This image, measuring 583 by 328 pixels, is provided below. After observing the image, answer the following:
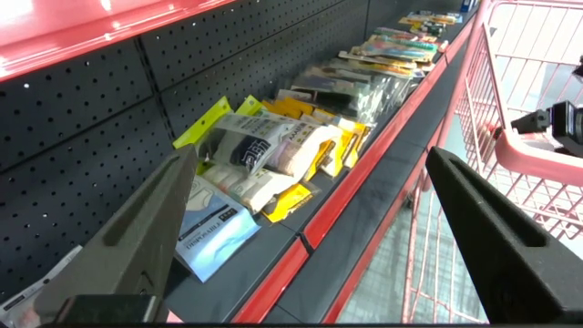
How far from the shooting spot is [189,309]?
15.90 inches

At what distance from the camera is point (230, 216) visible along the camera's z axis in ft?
1.493

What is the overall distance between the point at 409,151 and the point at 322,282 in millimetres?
628

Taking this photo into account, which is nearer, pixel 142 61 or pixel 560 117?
pixel 560 117

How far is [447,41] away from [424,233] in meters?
0.660

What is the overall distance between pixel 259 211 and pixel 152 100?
0.868 feet

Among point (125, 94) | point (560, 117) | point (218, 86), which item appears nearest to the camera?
point (560, 117)

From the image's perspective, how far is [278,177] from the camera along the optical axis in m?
0.526

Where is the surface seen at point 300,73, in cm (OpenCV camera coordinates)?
(1.9, -25.8, 82.5)

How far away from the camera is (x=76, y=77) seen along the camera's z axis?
41.8 centimetres

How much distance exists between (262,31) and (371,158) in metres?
0.370

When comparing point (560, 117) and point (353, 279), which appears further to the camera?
point (353, 279)

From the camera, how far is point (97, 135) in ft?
1.532

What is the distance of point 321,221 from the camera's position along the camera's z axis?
0.521 metres

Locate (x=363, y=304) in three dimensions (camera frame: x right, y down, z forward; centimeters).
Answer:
(20.6, 39.7, 89.4)

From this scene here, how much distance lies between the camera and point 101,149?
480 millimetres

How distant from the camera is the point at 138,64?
48.4cm

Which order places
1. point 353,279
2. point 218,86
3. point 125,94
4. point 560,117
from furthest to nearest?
point 353,279, point 218,86, point 125,94, point 560,117

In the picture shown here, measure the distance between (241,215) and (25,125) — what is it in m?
0.303

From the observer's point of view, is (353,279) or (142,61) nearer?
(142,61)

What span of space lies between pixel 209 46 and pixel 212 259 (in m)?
0.395

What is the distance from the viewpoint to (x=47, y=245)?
45.7 cm

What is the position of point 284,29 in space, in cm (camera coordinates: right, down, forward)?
(-2.1, -33.7, 73.8)
